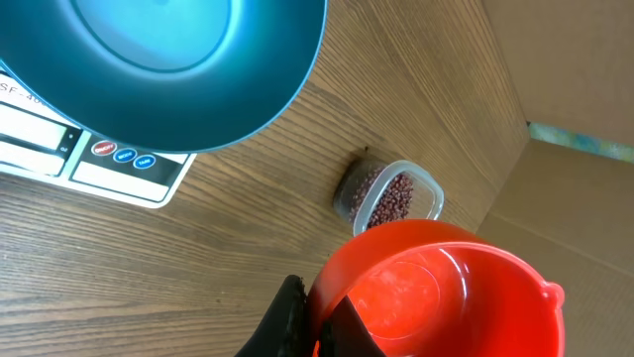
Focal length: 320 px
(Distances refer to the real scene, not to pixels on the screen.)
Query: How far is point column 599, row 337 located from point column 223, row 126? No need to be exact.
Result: About 30 inches.
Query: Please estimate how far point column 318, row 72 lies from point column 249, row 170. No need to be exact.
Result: About 5 inches.
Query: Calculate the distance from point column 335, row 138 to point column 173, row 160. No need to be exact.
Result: About 8 inches.
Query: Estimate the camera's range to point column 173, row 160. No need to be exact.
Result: About 10 inches.
